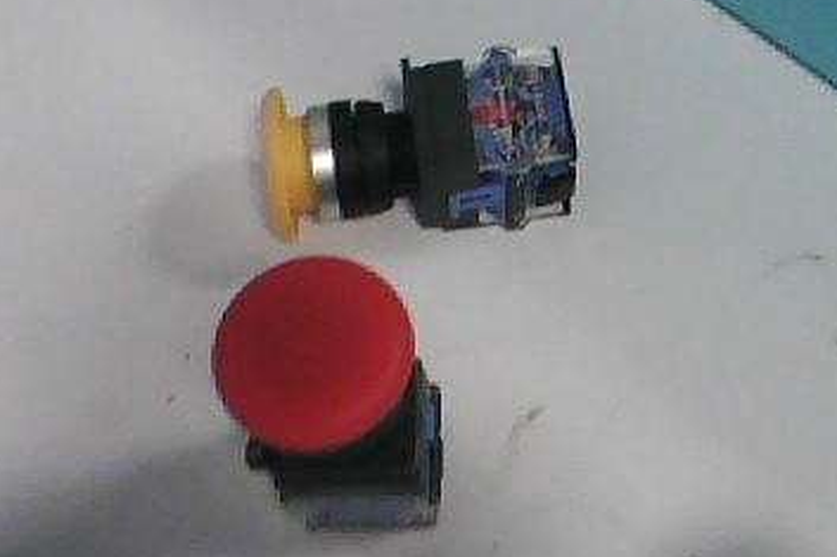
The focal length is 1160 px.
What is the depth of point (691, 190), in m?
0.299
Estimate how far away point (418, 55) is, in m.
0.321
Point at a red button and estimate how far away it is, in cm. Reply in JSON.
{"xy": [314, 354], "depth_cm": 20.7}
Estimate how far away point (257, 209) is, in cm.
31.0
